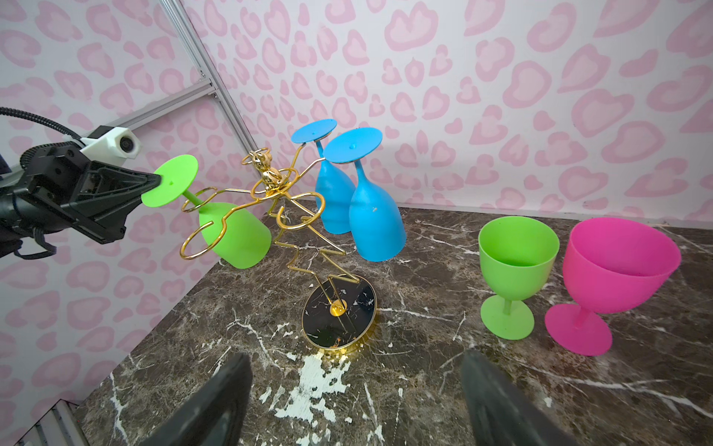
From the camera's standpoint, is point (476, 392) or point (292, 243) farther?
point (292, 243)

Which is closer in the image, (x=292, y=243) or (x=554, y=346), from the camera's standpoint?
(x=554, y=346)

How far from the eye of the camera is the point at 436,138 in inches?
22.46

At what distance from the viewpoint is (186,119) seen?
0.716 m

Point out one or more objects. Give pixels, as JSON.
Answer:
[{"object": "pink glass", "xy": [617, 266]}, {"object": "upright green glass", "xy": [517, 262]}]

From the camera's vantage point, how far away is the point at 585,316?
13.82 inches

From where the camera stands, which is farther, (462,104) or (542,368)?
(462,104)

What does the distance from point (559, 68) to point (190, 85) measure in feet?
2.863

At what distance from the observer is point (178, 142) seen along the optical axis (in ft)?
2.315

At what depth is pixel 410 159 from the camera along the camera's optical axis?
63.4 cm

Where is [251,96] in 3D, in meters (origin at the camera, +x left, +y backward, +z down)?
(0.309, -0.746, -0.359)

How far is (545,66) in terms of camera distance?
41.3cm

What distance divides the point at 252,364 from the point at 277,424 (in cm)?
12.4

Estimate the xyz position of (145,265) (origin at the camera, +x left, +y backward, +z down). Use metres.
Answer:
(0.564, -0.673, 0.104)

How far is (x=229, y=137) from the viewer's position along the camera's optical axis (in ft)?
2.717

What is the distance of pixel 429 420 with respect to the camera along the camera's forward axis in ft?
1.119

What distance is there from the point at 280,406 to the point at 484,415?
1.428 feet

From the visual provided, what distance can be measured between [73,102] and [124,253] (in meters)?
0.330
